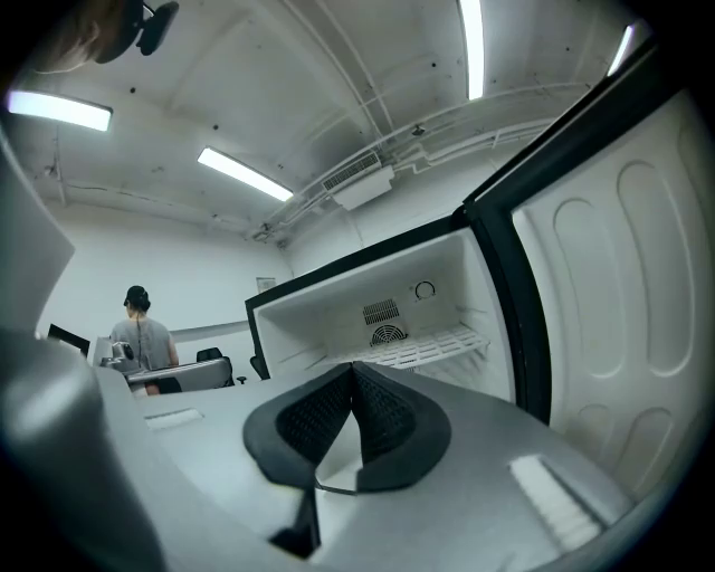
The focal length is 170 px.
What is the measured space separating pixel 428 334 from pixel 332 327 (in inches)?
9.91

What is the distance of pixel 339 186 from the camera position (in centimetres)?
223.8

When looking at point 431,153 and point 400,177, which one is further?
point 400,177

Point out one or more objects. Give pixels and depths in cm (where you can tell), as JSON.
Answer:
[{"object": "round fan grille", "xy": [387, 333], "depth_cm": 40.3}, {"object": "white wire shelf", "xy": [430, 348]}]

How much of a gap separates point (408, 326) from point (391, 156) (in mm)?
2649

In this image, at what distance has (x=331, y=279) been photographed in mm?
243

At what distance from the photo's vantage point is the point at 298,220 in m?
3.28

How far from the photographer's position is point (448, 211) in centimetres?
229.8

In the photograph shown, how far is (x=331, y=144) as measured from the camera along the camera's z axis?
2011 millimetres

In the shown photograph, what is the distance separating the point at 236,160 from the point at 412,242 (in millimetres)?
2008

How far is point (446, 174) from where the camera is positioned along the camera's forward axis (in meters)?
2.25

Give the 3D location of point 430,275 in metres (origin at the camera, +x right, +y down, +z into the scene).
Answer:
(0.177, -0.019, 0.387)

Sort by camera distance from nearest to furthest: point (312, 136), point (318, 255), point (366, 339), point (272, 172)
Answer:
point (366, 339) < point (312, 136) < point (272, 172) < point (318, 255)

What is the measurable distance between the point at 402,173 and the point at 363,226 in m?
1.12

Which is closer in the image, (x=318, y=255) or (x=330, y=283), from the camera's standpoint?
(x=330, y=283)

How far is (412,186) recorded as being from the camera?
8.190 feet

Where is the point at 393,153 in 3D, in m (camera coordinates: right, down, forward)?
(0.545, -1.914, 2.108)

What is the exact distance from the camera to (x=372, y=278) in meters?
0.29
